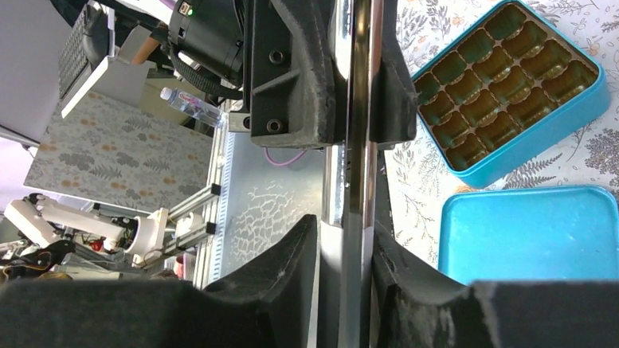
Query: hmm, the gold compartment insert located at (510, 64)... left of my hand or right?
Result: right
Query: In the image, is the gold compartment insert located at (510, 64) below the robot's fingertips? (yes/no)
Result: no
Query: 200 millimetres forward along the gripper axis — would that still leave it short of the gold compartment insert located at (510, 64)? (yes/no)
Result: yes
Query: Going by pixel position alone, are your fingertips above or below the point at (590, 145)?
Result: below
